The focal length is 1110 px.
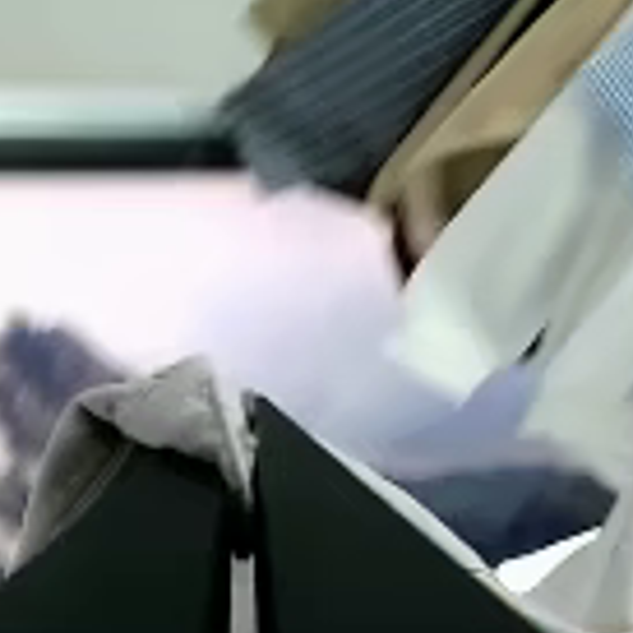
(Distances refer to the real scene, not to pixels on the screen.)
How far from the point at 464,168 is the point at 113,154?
40.9 cm

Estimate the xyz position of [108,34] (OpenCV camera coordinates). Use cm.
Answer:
(-22.2, -30.2, 116.5)

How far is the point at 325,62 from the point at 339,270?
0.23m

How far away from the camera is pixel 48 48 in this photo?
1137mm

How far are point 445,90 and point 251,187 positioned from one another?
0.26 meters

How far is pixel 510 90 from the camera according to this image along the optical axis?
3.091 ft

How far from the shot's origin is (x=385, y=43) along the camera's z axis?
1.15 metres

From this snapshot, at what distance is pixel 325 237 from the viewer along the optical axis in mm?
1261

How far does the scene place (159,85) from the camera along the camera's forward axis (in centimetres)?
120.7

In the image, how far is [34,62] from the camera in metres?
1.13

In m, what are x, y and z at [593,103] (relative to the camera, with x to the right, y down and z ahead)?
(0.219, -0.169, 0.896)

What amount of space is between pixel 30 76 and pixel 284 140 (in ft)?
0.94

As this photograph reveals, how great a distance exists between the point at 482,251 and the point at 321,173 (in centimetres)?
30.4

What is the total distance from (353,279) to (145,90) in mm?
311

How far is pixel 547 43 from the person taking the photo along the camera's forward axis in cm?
92.2

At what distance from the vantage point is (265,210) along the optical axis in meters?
1.26

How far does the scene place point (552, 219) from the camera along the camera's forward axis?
94.7cm

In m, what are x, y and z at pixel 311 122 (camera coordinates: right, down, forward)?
(-0.005, -0.213, 1.215)
